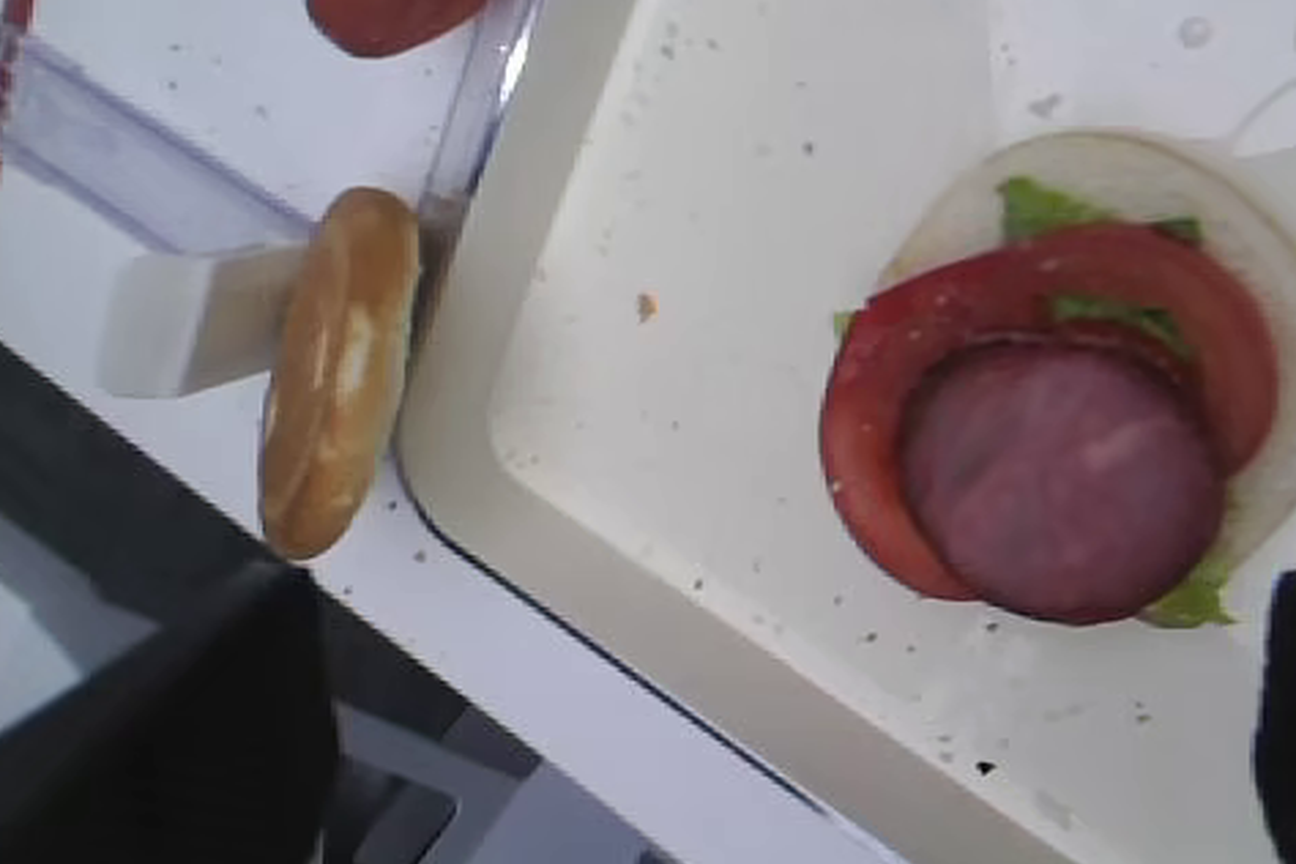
true width of the meat patty near (1059, 479): 59 millimeters
measured depth of the meat patty near (1059, 479): 248 millimeters
